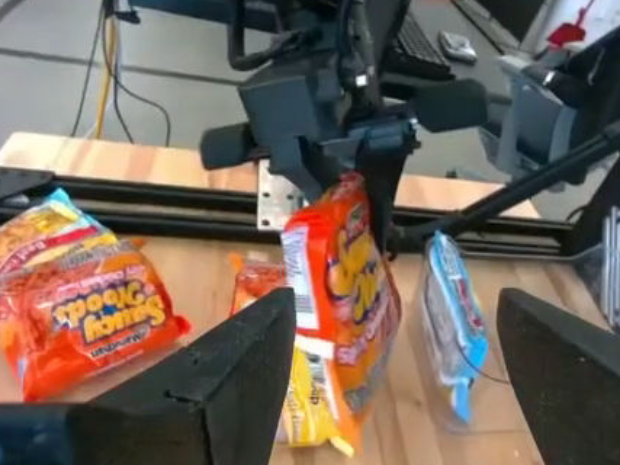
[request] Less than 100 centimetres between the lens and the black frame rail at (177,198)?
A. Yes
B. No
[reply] A.
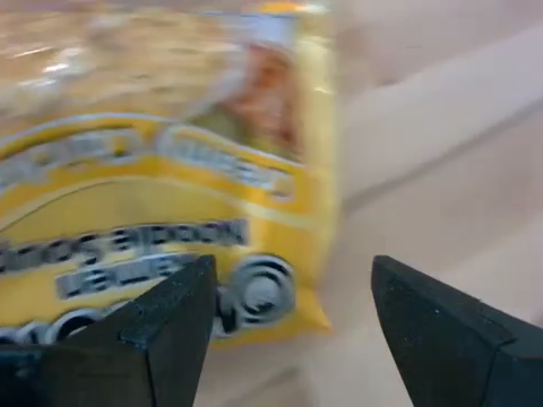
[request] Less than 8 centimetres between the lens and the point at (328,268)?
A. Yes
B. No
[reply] B.
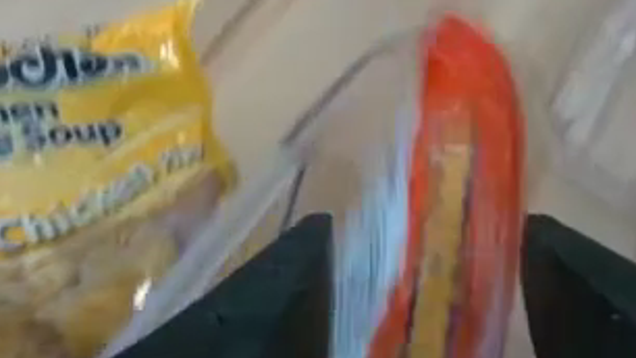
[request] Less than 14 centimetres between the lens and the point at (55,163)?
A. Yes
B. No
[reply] B.
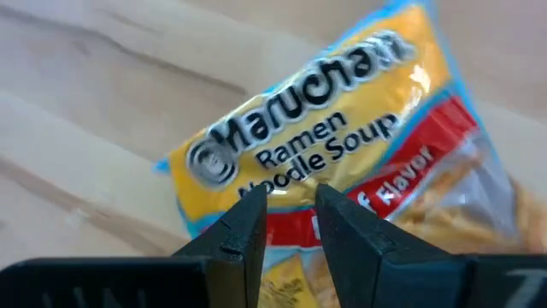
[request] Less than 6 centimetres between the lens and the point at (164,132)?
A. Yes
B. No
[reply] B.
